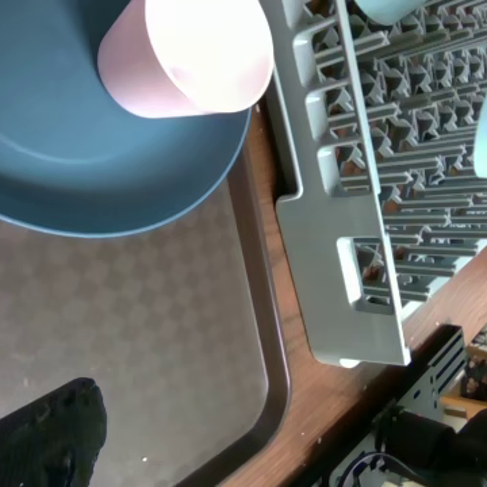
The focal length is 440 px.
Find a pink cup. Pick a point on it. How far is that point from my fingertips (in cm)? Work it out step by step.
Where the fingertips would meet: at (304, 399), depth ~ 9.5 cm
Pink cup: at (187, 48), depth ~ 21.2 cm
Forward = object depth - fingertip depth = 21.2 - 9.5 = 11.7 cm
Right of the fingertips ~ -5.8 cm
Down from the fingertips ~ -12.9 cm
Total distance = sqrt(forward**2 + right**2 + down**2) = sqrt(11.7**2 + (-5.8)**2 + (-12.9)**2) = 18.4 cm
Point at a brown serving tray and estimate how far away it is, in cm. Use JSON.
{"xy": [18, 310], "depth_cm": 23.7}
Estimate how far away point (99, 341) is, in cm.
26.9
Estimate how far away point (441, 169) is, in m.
0.54
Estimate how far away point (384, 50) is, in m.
0.44
